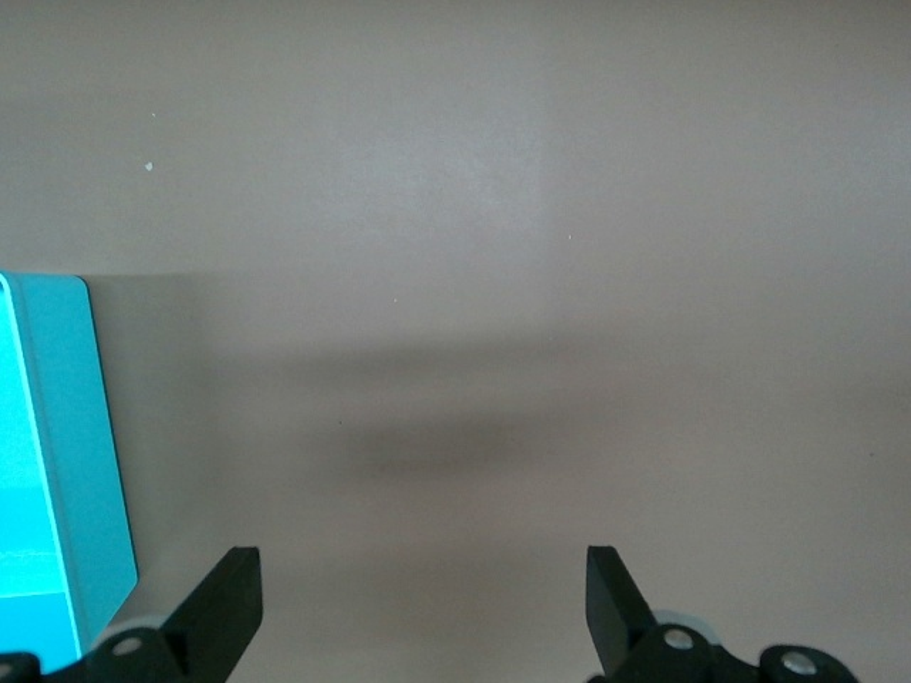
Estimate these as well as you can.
what's the side-to-side gap from the fingers to the teal bin at [67, 562]
Answer: Probably 29.3 cm to the left.
What is the distance between the camera and the teal bin at [67, 562]?
Answer: Around 42.2 cm.
how about the teal bin at [67, 562], up or down from the gripper's centerline in the gripper cam?
Answer: It's down.
